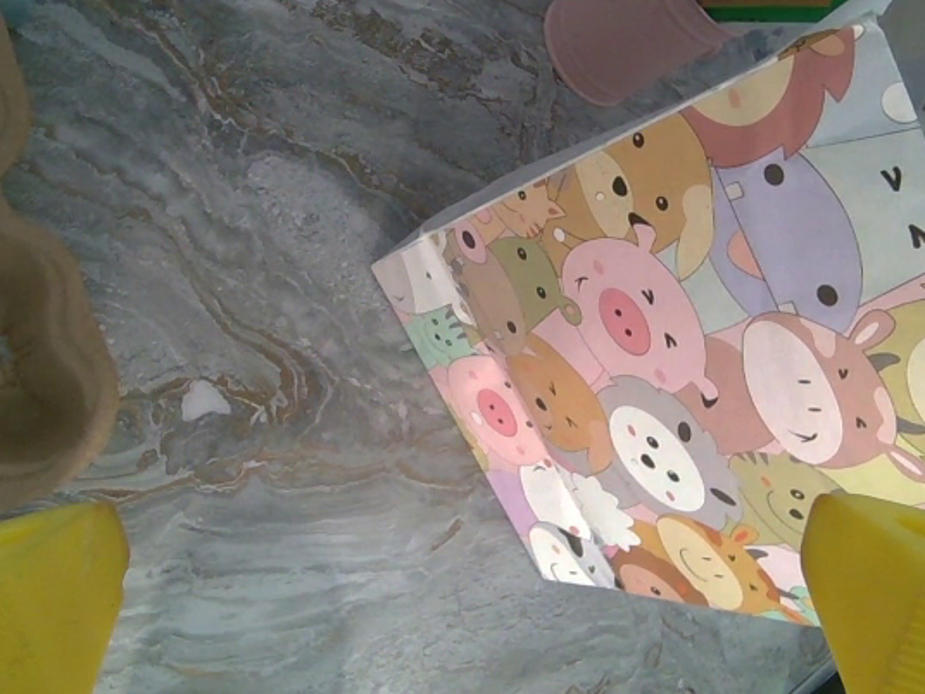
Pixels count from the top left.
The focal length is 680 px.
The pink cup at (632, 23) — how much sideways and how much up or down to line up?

0.114 meters right; 0.034 meters up

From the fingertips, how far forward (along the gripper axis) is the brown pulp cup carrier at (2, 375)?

About 0.151 meters

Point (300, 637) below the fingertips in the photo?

Yes

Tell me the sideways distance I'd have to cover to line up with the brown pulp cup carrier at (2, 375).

0.179 meters left

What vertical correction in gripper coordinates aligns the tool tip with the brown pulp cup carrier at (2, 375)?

0.075 meters down

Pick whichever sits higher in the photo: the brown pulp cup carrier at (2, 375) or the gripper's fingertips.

The brown pulp cup carrier at (2, 375)

